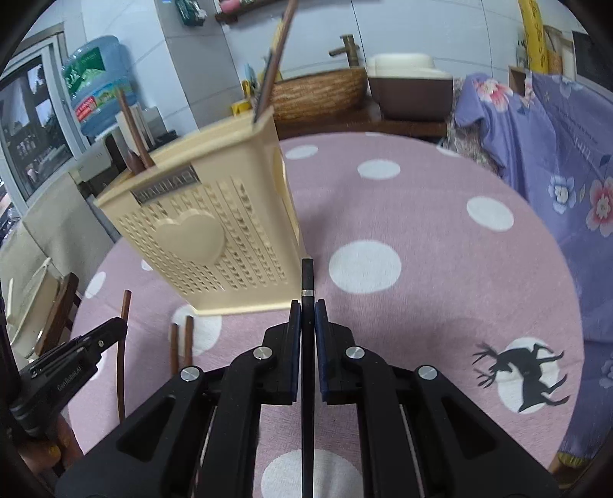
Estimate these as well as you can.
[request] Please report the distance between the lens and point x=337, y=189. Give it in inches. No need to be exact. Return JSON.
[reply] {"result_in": 13}
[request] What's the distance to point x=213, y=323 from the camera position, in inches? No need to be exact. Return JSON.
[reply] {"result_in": 8}
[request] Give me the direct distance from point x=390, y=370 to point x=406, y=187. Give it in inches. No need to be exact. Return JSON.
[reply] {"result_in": 11}
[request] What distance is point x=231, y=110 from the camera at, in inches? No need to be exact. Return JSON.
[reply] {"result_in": 34}
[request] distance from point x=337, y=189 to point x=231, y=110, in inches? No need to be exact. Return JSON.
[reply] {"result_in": 33}
